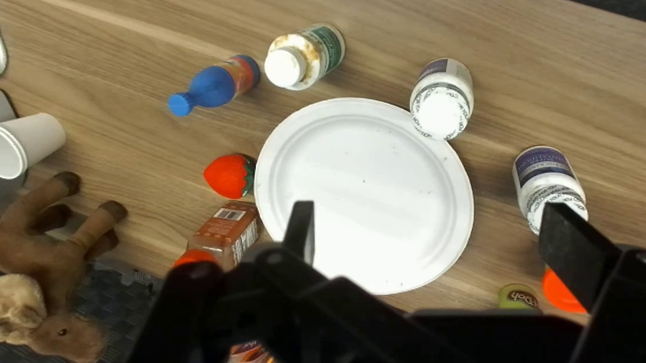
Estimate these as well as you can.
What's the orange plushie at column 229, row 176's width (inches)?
2.0

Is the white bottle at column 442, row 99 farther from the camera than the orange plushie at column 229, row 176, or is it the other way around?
orange plushie

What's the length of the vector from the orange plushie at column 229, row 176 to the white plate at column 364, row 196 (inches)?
5.3

